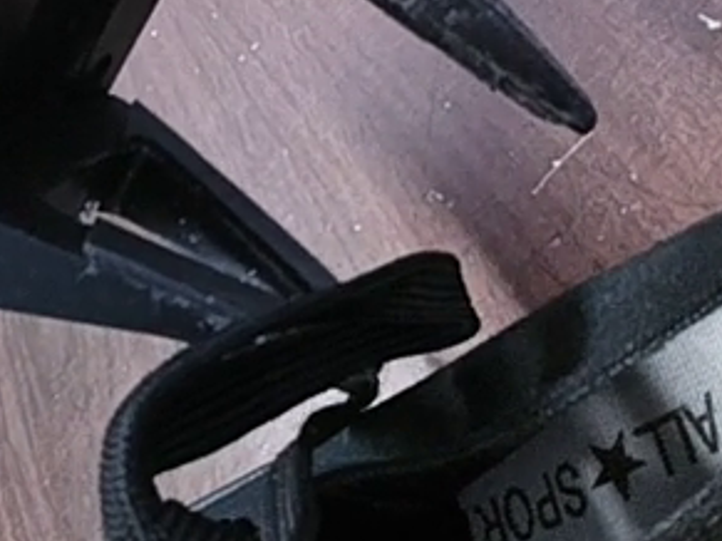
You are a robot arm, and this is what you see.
From the camera's point of view, is the surface at 169,534 more than 5 centimetres away?
(a) No
(b) Yes
Answer:
b
In terms of distance from the camera, by what margin does the surface at 365,251 exceed the surface at 688,475?
(a) 7.8 centimetres
(b) 10.9 centimetres
Answer:
a
From this vantage point, how far off is the surface at 321,194?
(a) 33.1 centimetres
(b) 51.0 centimetres
(c) 21.5 centimetres
Answer:
c
Which object has the greater depth, the surface at 601,38 or the surface at 6,152?
(a) the surface at 6,152
(b) the surface at 601,38
Answer:
b
Depth to the surface at 251,50, please.
(a) 52.9 centimetres
(b) 5.7 centimetres
(c) 25.2 centimetres
(d) 12.0 centimetres
Answer:
c
Next, the distance between the surface at 169,534 and the surface at 251,50.
(a) 29.1 centimetres
(b) 19.1 centimetres
Answer:
b
